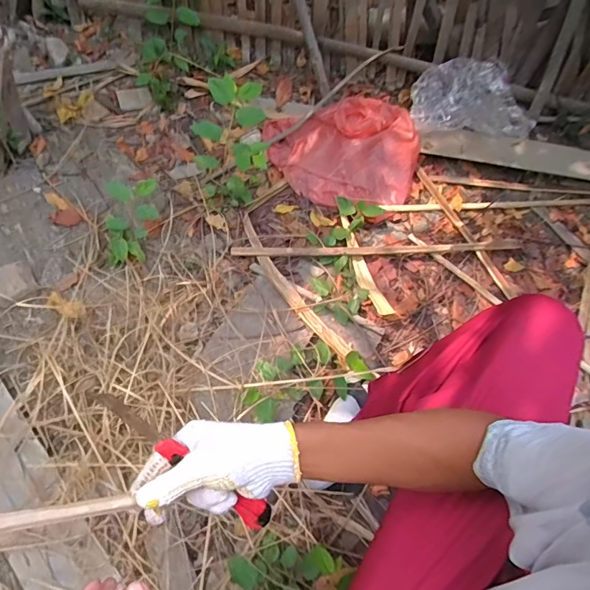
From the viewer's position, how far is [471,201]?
3.867ft

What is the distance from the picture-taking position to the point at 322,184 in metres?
1.127

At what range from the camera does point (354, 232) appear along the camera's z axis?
108.8cm

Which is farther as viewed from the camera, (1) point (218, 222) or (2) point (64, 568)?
(1) point (218, 222)

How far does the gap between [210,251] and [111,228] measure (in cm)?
20.8

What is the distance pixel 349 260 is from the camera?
1035mm

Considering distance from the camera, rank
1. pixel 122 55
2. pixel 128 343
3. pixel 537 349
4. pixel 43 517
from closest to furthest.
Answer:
pixel 43 517 < pixel 537 349 < pixel 128 343 < pixel 122 55

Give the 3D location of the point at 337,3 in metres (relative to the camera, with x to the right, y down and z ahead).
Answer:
(0.113, -0.768, 1.197)

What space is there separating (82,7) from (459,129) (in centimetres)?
109.7

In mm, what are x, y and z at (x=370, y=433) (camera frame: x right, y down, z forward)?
(73, 136, 444)

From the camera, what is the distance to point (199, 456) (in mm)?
420

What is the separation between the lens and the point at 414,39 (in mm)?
1244

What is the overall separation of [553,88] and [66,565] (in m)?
1.496

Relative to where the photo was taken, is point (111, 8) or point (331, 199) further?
point (111, 8)

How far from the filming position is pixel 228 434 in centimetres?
43.8

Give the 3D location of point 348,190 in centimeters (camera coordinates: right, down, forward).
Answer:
(13.4, -26.1, 113.6)

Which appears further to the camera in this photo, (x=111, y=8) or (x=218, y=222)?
(x=111, y=8)

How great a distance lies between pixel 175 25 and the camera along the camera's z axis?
1209 millimetres

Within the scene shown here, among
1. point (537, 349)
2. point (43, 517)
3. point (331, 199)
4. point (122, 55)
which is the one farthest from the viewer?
point (122, 55)

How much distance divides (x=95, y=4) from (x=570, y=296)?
148.1 cm

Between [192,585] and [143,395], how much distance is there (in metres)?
0.305

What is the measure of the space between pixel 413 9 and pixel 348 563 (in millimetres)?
1285

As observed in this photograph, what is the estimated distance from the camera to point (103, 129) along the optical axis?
3.777ft
